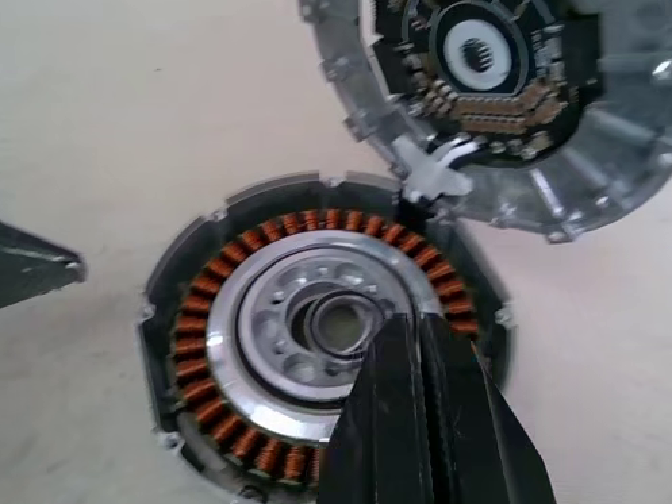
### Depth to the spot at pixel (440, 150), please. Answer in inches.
4.6 inches.

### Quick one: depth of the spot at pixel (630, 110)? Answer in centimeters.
8.2 centimeters.

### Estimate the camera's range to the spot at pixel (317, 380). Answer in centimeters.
11.0 centimeters.

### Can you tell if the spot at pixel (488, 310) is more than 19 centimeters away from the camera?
No.

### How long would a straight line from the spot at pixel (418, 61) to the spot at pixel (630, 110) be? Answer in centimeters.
4.4 centimeters.

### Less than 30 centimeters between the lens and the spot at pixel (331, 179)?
Yes.

